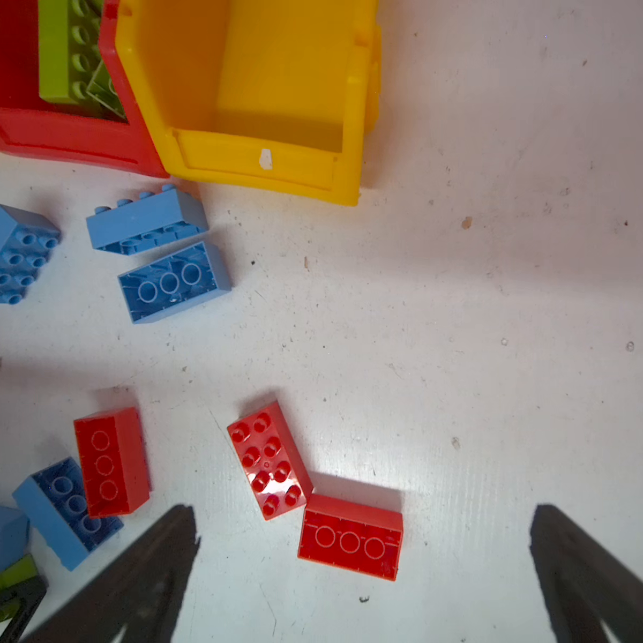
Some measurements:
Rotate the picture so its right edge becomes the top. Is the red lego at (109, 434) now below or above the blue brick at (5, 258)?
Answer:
above
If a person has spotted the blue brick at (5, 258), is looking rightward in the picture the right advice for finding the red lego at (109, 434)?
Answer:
yes
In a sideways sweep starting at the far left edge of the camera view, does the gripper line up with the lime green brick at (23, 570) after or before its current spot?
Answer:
before
